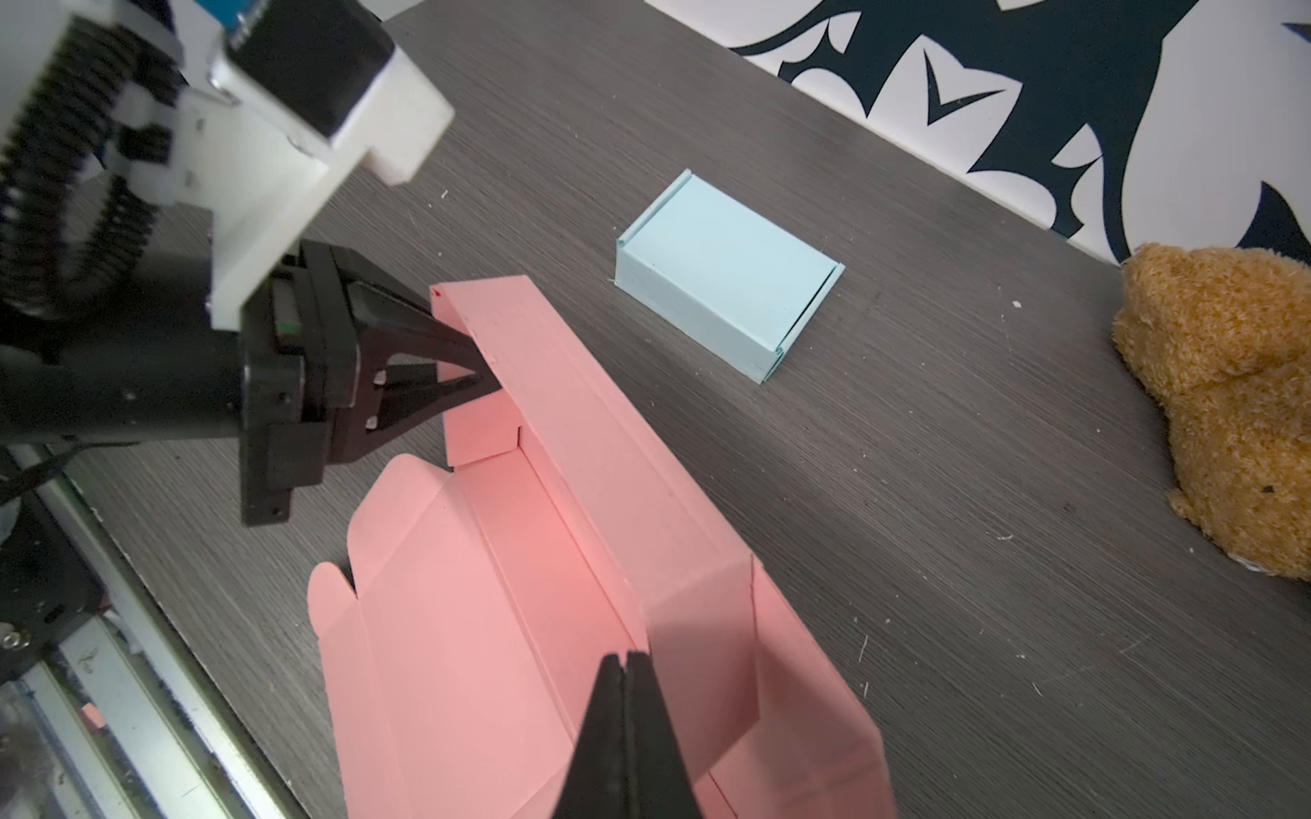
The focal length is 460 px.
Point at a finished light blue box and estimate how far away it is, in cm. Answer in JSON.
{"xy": [712, 265], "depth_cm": 35.8}
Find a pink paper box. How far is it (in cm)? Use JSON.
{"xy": [603, 538], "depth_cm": 11.5}
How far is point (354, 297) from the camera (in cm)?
15.9
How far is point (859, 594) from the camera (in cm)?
30.6
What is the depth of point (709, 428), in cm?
34.8
